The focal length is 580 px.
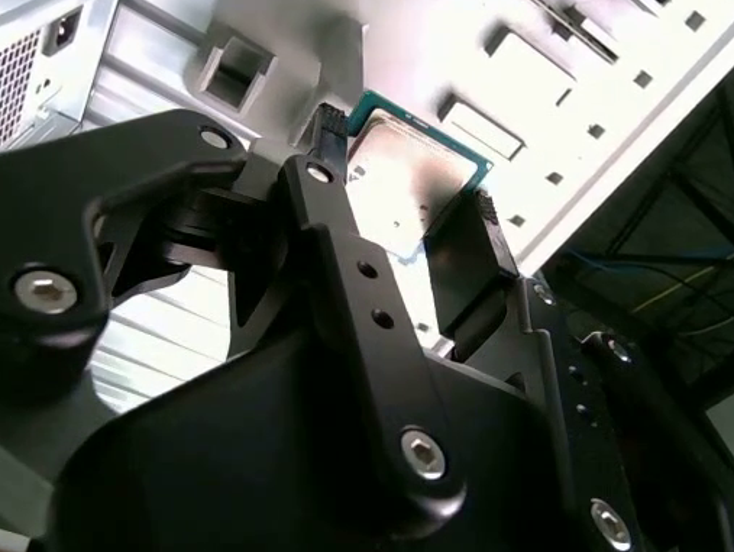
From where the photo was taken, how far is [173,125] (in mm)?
105

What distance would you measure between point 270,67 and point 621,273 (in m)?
1.336

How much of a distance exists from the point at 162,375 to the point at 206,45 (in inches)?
11.62

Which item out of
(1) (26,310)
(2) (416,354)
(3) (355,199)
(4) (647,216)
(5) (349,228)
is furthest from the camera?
(4) (647,216)

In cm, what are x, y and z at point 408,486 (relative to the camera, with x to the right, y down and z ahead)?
(0.5, 2.3, 6.3)

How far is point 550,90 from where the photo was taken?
1.142 feet

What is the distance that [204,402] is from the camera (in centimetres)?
6.7

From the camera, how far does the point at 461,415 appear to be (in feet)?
0.285

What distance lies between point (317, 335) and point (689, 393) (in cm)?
160.0

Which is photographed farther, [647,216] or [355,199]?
[647,216]

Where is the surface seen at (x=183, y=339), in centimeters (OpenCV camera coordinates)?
(-15.5, 5.4, 48.0)

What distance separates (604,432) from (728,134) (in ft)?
4.031

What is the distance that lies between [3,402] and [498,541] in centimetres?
6.2

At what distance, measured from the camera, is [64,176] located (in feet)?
0.263

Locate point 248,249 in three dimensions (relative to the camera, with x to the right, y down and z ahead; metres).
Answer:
(-0.024, -0.005, 0.115)

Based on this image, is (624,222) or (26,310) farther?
(624,222)

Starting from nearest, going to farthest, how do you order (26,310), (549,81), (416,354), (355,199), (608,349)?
(26,310), (416,354), (608,349), (355,199), (549,81)

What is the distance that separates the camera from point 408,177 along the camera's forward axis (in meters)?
0.150

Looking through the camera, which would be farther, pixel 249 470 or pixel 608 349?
pixel 608 349

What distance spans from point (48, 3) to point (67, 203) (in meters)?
0.193

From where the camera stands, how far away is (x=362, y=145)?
0.473ft

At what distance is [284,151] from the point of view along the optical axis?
13.0 cm

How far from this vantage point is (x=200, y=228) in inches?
4.27
